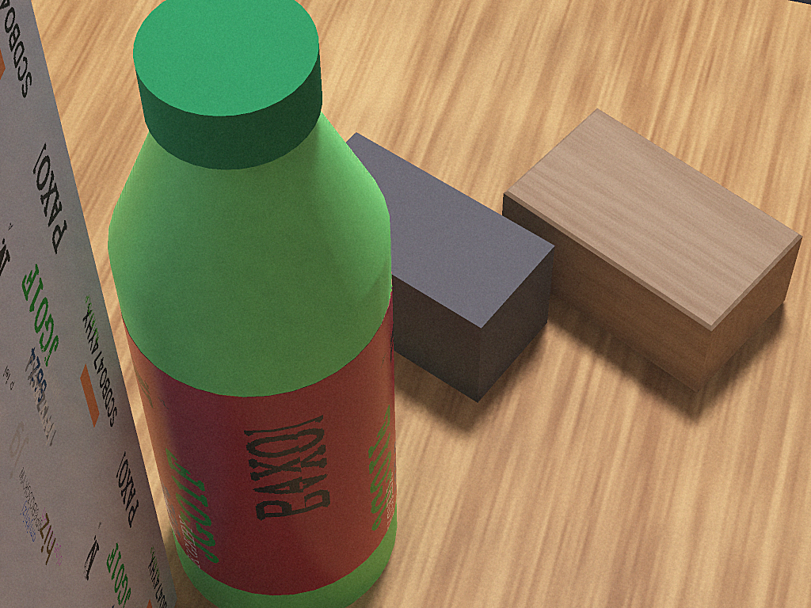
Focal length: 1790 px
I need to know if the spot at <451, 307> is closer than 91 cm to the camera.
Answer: yes
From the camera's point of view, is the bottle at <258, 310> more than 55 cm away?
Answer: no
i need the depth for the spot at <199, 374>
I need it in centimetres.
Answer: 32 cm
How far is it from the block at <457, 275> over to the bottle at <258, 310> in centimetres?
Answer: 12 cm
